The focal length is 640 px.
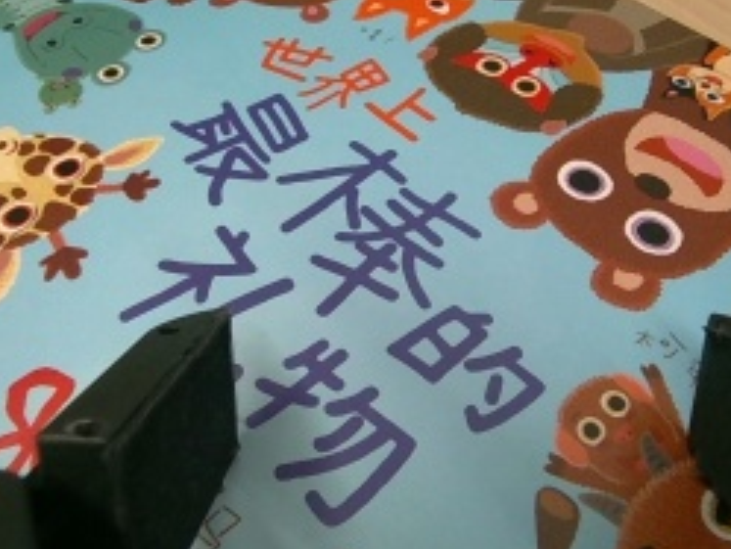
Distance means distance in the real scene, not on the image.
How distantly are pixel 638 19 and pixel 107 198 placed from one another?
0.454 feet

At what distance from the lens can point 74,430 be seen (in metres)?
0.06

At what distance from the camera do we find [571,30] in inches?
6.44

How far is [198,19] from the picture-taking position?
6.77 inches

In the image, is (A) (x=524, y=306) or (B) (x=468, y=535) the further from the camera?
(A) (x=524, y=306)

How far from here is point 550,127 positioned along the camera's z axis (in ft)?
0.47

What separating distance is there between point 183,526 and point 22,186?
9.9cm

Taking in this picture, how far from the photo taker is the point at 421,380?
108 millimetres

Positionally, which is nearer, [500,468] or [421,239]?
[500,468]

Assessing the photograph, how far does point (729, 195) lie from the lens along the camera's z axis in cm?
12.9

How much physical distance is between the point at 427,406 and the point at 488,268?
0.03m

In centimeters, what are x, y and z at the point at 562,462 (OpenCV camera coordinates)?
(3.1, 3.0, 9.8)

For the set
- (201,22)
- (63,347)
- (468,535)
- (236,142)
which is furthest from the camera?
(201,22)

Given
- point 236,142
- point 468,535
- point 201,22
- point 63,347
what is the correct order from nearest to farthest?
point 468,535 → point 63,347 → point 236,142 → point 201,22

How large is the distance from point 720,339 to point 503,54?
0.10m

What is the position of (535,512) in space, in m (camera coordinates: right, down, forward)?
(0.026, 0.036, 0.094)

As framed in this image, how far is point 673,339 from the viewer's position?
0.11 m

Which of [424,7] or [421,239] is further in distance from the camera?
[424,7]

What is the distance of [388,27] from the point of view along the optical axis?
16.7cm

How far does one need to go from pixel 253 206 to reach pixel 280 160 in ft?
0.05

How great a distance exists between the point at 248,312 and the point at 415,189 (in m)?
0.04

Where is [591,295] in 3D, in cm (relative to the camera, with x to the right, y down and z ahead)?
(4.2, 0.4, 11.6)

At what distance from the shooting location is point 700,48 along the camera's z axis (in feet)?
0.52
